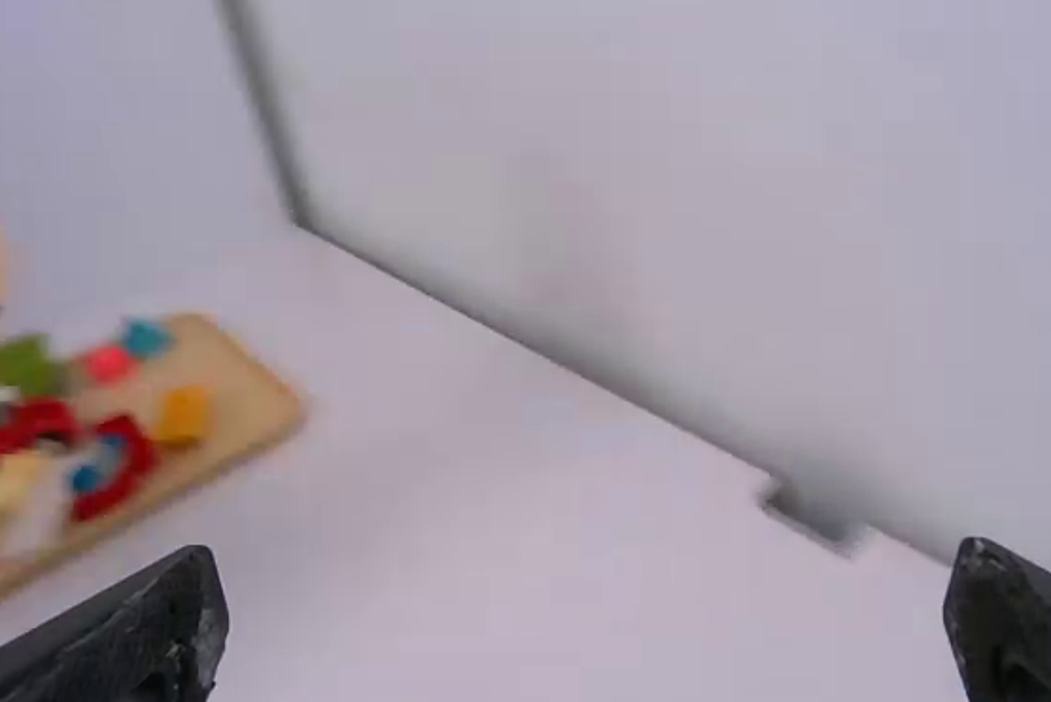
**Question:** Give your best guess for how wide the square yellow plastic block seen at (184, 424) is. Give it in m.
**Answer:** 0.037 meters.

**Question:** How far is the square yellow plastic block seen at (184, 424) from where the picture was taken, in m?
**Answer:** 0.565 meters.

